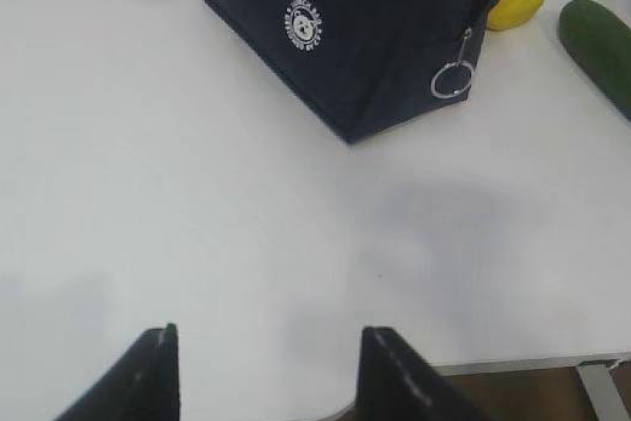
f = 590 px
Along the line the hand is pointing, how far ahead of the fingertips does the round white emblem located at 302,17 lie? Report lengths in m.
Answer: Looks like 0.312 m.
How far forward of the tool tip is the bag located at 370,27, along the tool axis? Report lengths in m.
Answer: Something like 0.272 m.
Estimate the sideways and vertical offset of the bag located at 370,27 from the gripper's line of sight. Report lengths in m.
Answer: 0.063 m right and 0.048 m up to line up with the bag located at 370,27.
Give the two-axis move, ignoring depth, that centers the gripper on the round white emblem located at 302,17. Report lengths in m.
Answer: Move 0.025 m right and 0.051 m up.
